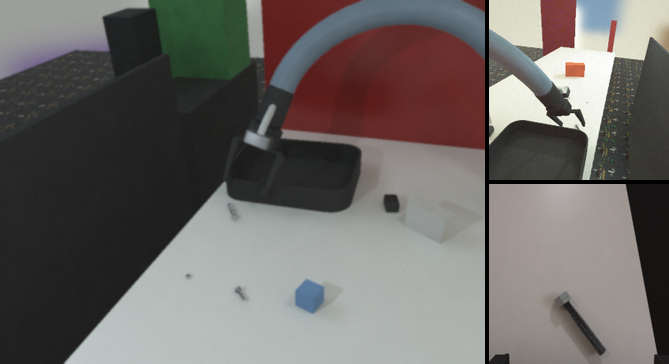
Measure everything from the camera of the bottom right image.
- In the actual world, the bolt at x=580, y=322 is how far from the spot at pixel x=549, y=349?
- 0.032m
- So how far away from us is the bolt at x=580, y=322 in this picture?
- 0.153m
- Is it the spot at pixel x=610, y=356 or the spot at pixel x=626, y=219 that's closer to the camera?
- the spot at pixel x=610, y=356
